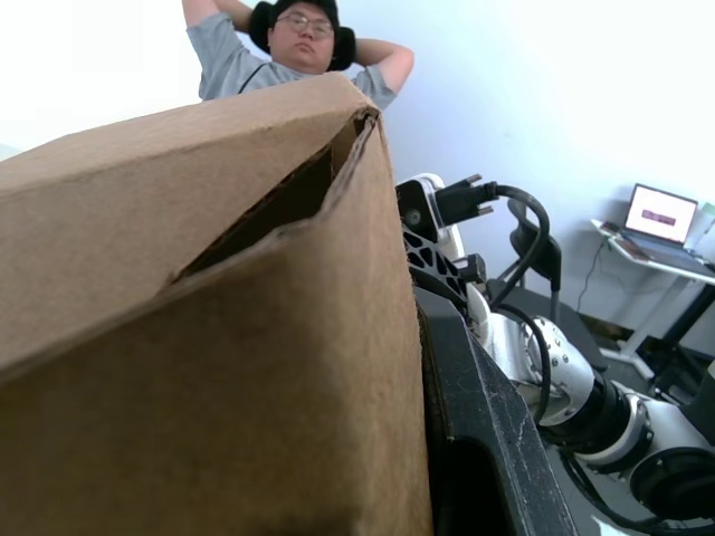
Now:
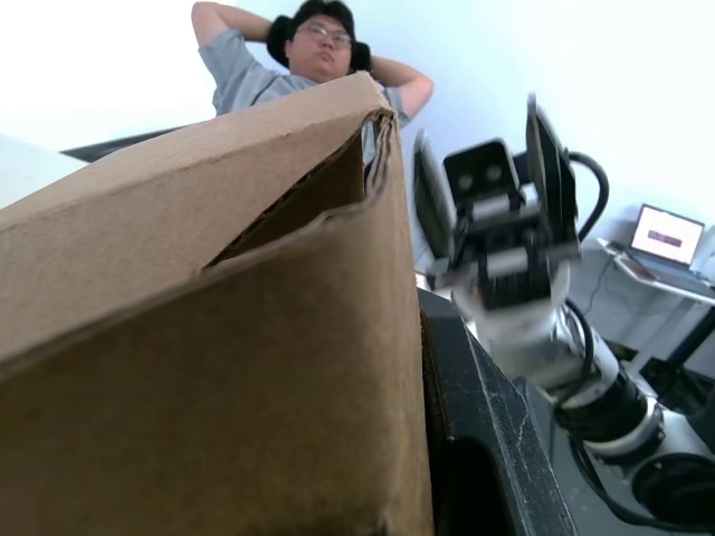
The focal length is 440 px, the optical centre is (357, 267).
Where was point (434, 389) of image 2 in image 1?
on the gripper
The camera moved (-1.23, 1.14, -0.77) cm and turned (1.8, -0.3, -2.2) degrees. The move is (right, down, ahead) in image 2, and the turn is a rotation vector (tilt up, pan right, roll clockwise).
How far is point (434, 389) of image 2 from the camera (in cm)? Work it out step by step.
Match in image 1: it moves with the camera, so can't triangulate
Estimated depth ~ 6.5 cm
